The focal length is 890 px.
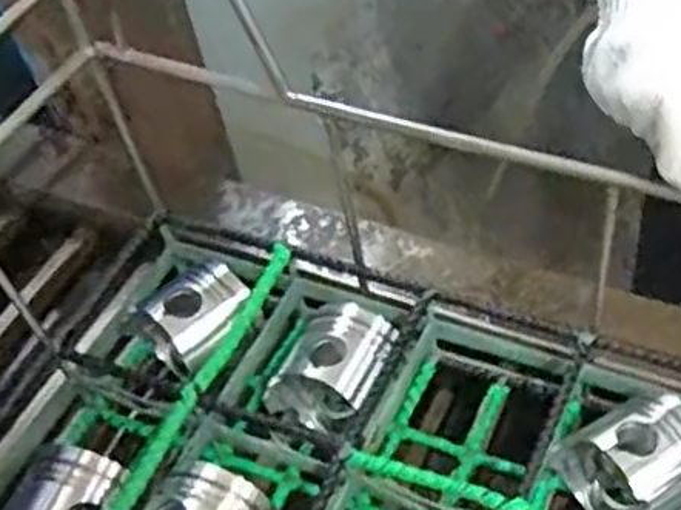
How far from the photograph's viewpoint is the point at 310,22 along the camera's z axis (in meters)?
1.325

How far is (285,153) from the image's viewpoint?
1.359 m

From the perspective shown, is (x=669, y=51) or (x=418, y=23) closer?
(x=669, y=51)

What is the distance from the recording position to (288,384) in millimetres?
709

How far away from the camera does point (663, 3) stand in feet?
1.572

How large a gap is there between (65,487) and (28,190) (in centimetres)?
42.7

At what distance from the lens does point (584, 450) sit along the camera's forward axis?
0.656m

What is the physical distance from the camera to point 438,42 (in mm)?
1224

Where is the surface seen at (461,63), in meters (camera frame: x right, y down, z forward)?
(0.166, -0.256, 1.220)

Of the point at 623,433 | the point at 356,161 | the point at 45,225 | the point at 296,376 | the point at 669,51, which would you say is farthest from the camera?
the point at 356,161

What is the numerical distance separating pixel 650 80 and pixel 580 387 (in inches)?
12.03

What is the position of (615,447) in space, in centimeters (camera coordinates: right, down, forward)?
(19.5, 13.6, 60.6)

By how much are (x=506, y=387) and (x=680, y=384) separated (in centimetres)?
16.1

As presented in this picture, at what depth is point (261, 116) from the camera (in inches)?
50.15

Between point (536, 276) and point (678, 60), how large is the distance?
0.330 m

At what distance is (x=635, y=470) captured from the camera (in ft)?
1.956

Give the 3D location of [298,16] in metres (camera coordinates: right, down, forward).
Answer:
(-0.056, -0.338, 1.323)

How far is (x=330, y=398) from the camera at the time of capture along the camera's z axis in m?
0.742

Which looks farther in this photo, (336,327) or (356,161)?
(356,161)

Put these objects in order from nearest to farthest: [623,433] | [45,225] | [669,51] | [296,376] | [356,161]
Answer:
[669,51] < [623,433] < [296,376] < [45,225] < [356,161]

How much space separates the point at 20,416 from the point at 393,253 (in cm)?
36.3

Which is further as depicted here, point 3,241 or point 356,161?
point 356,161

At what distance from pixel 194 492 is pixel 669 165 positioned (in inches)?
15.37
